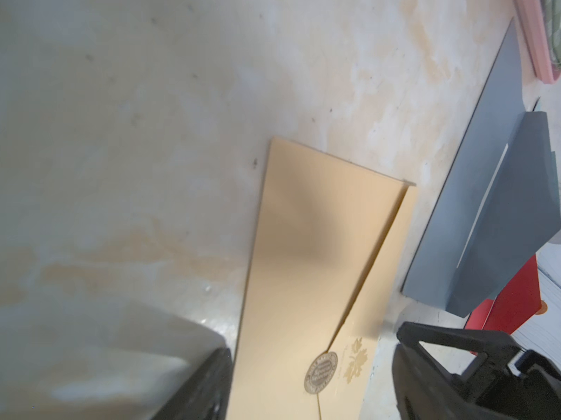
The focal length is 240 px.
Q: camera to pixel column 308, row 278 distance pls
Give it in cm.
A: Depth: 10.7 cm.
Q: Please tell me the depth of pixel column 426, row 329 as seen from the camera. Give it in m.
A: That's 0.152 m.
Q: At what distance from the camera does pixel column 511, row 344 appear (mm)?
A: 133 mm from the camera.
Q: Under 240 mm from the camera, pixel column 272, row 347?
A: Yep
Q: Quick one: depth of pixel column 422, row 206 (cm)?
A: Pixel column 422, row 206 sits about 15.1 cm away.
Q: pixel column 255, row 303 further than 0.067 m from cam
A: Yep
